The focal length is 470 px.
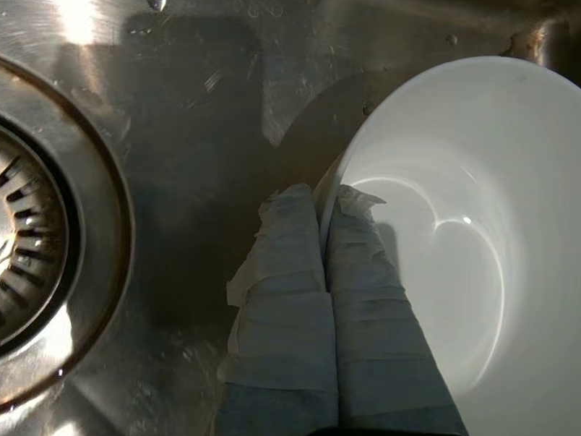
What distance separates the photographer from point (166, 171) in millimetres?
160

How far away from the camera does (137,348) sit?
0.547 ft

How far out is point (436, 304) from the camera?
0.181 m

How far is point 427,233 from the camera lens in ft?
0.597

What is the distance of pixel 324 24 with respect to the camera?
0.597 feet

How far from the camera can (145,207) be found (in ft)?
0.521

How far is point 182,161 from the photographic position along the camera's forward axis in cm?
16.2

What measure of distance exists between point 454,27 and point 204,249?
14.0 centimetres

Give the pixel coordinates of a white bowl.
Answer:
(519,251)

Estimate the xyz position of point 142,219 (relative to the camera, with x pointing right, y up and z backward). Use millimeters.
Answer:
(-51, -1, -159)

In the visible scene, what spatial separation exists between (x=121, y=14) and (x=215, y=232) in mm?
81

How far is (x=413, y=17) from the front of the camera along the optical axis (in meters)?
0.194

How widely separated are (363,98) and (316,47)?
0.029 metres

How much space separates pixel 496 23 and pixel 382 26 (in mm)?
55

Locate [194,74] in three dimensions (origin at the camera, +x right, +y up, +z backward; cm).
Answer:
(-3.4, 5.1, -16.4)
